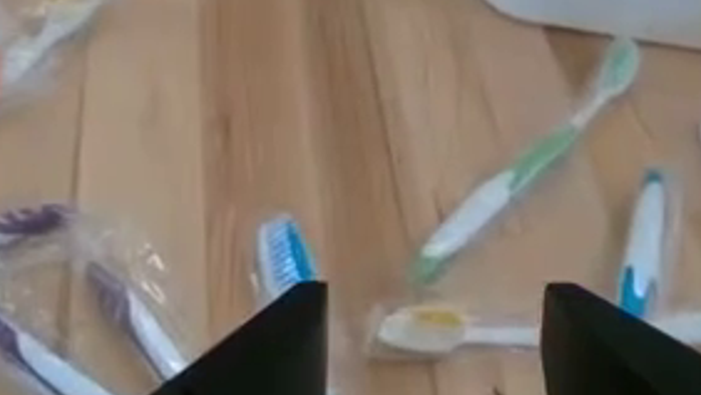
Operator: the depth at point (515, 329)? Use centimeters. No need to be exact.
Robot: 30
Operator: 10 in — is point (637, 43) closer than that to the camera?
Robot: nope
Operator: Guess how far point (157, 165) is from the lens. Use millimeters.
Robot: 291
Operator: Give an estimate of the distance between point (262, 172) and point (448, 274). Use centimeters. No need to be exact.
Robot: 8
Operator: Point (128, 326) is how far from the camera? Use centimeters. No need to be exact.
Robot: 25
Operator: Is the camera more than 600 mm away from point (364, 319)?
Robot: nope
